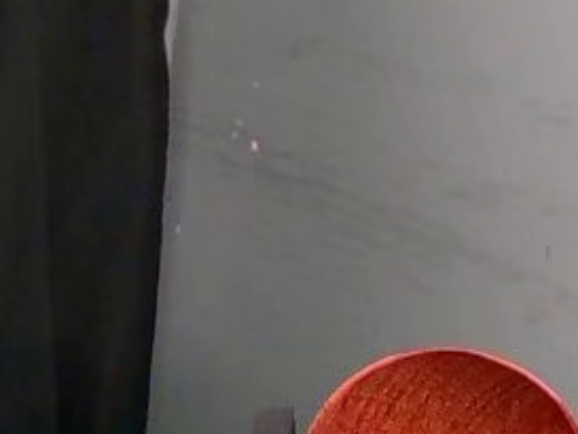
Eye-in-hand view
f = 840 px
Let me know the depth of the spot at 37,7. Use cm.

79.8 centimeters

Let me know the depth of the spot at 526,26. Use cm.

63.6 centimeters

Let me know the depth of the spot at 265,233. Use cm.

83.7 centimeters

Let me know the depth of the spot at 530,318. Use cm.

68.2 centimeters

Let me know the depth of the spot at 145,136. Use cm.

86.0 centimeters

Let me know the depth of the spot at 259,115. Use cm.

81.5 centimeters

